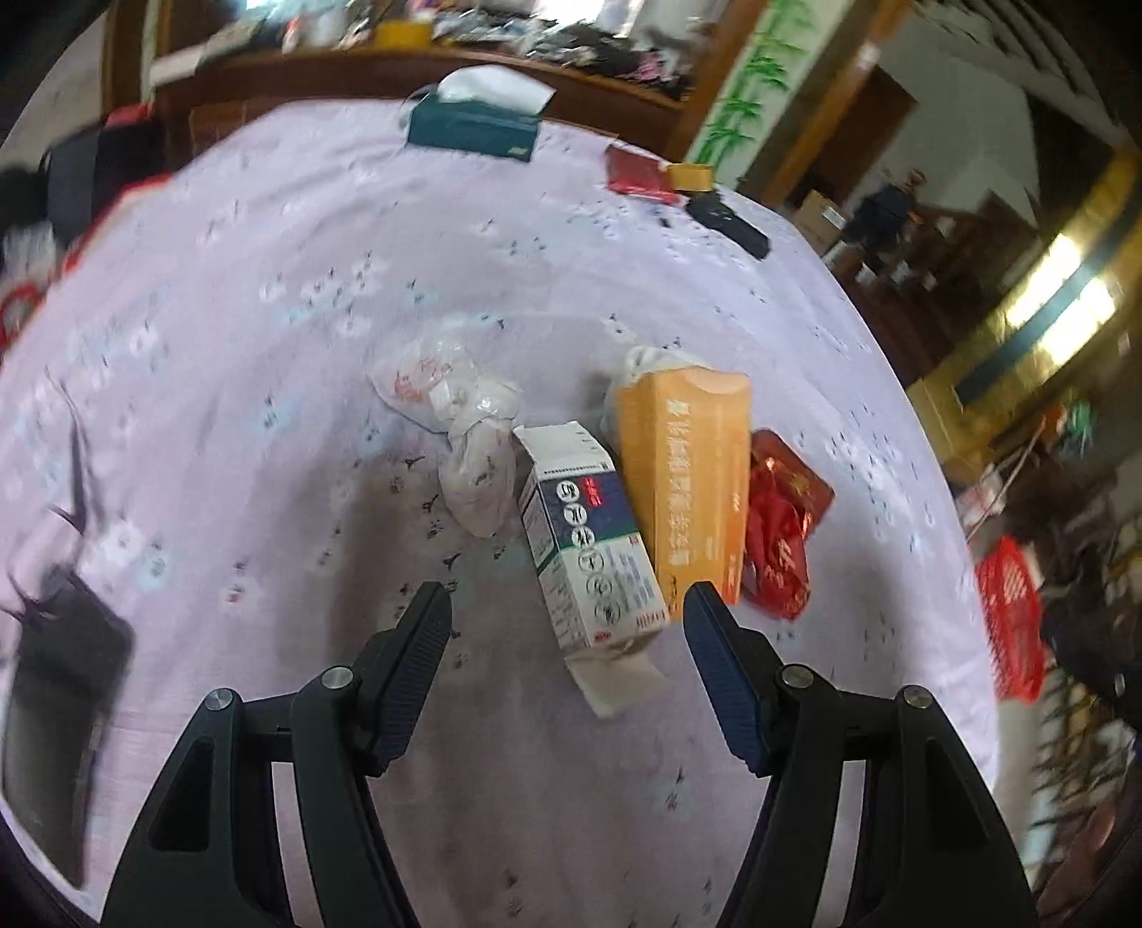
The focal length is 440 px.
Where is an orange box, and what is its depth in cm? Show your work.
Location: (684, 423)
Endpoints: (683, 368), (683, 596)
Span in pixels = 596 − 368 = 228 px
True span ≈ 9.3 cm
Depth = focal length × true span / span in pixels = 440 × 9.3 / 228 = 17.9 cm
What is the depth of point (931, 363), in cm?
192.0
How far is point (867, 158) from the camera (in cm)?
291.3
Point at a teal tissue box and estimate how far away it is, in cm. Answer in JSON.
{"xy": [465, 127], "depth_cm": 35.5}
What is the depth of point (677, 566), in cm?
17.2
